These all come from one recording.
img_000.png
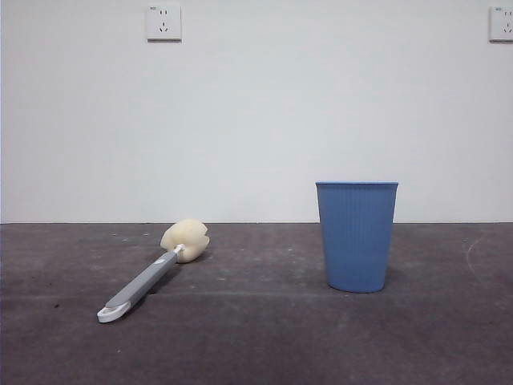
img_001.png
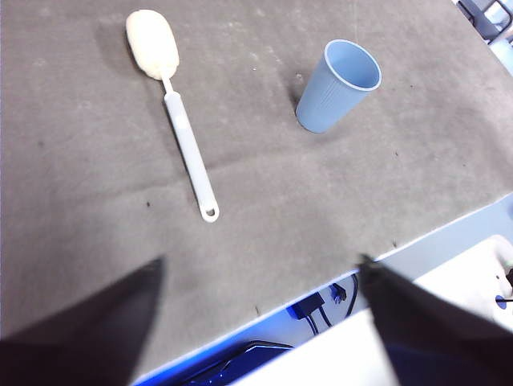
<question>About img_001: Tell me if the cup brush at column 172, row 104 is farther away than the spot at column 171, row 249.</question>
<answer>yes</answer>
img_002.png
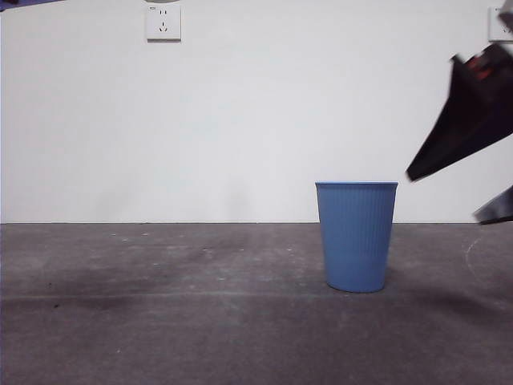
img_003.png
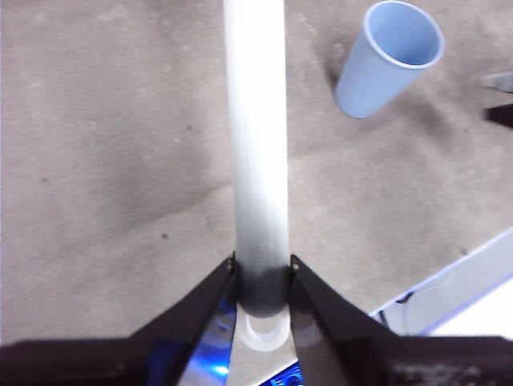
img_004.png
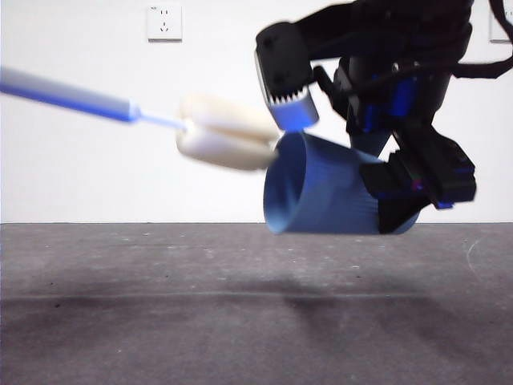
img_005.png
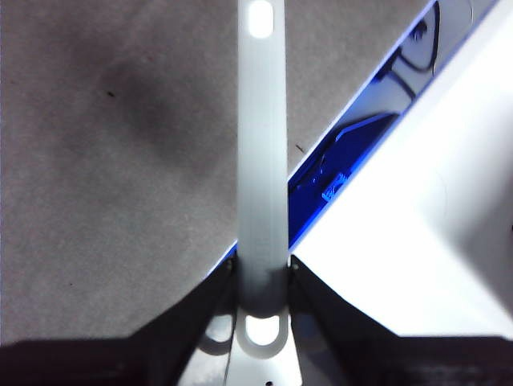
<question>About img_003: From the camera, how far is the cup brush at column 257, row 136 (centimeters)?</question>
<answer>10.8</answer>
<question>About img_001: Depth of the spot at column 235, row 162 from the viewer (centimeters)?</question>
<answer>45.4</answer>
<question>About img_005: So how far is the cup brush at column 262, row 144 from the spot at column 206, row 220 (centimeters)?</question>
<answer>19.3</answer>
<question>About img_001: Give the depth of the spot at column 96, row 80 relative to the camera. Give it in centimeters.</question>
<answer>43.4</answer>
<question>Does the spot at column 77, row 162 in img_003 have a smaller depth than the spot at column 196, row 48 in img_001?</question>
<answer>yes</answer>
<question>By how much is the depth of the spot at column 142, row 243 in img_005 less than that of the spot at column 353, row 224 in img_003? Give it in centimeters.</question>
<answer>9.6</answer>
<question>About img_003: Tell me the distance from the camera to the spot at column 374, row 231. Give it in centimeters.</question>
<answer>39.1</answer>
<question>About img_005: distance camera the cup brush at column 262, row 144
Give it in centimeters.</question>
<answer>11.1</answer>
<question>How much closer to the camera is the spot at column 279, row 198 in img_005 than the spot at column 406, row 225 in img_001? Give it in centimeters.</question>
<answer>40.2</answer>
